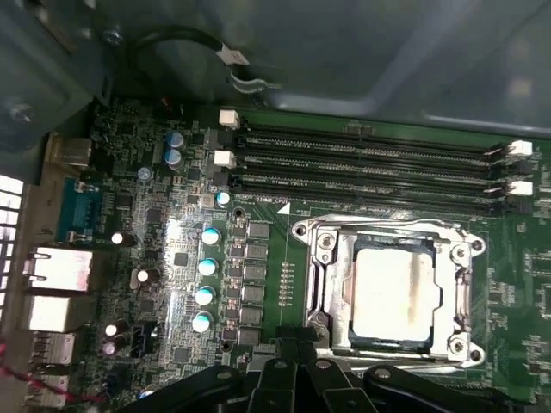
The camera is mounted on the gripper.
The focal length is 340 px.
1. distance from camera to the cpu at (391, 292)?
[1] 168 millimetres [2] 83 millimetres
1
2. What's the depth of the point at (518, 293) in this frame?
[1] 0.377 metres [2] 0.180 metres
2
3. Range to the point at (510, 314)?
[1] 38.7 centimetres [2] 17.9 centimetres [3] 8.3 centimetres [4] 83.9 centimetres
2
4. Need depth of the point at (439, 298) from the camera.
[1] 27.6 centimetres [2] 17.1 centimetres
2
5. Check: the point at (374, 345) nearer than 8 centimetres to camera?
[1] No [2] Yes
1
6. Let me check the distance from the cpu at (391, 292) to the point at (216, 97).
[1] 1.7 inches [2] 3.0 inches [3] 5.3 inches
3
